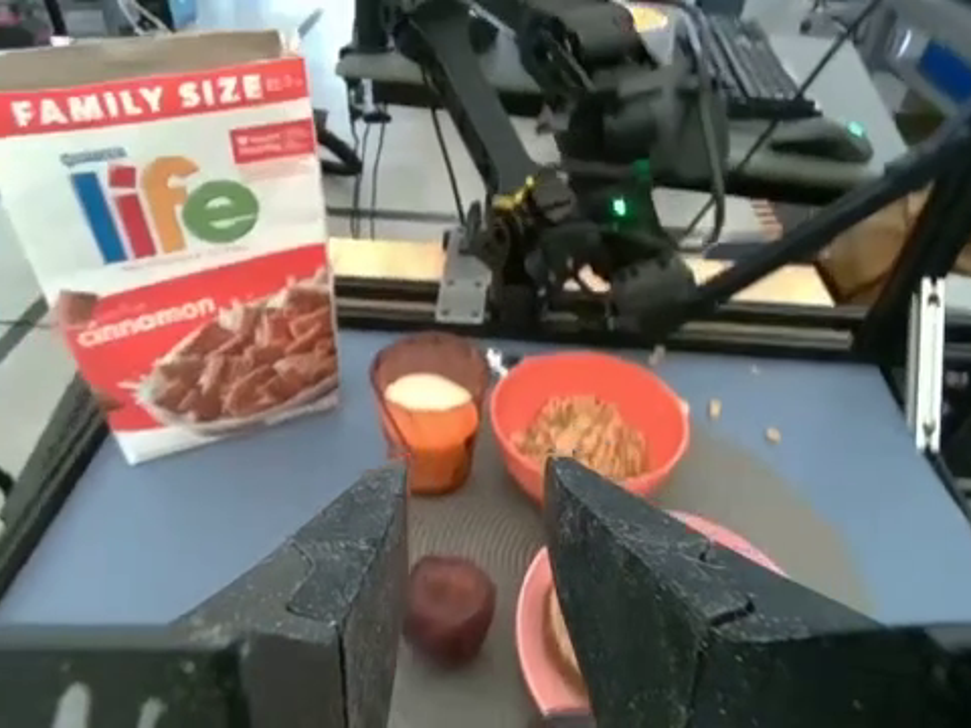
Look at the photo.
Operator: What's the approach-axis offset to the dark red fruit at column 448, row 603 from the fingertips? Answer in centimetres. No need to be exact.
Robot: Roughly 22 cm
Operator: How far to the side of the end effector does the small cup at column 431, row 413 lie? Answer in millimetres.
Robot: 12 mm to the left
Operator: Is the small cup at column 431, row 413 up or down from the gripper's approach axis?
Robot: Down
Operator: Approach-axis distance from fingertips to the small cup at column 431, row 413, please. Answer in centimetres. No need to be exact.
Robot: Roughly 33 cm
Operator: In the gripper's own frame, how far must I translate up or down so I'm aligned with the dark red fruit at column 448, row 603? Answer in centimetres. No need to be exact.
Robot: 21 cm down
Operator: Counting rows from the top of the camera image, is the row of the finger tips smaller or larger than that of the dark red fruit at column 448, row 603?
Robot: Smaller
